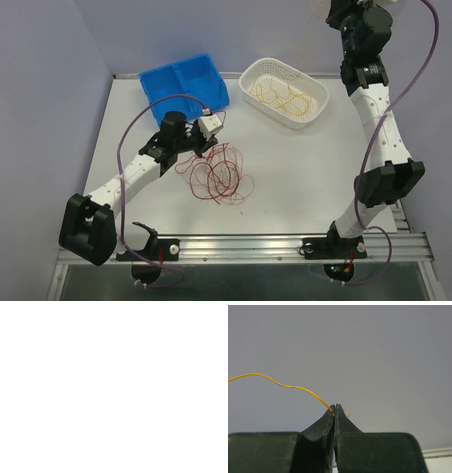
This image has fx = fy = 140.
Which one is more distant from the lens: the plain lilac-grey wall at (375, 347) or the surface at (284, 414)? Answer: the surface at (284, 414)
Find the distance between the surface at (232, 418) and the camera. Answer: 67 centimetres
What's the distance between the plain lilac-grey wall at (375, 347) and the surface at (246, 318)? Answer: 38 centimetres
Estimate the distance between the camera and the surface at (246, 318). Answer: 39 centimetres
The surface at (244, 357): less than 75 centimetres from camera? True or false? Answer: true
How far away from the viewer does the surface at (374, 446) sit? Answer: 3 centimetres
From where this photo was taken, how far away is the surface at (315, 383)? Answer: 48 centimetres
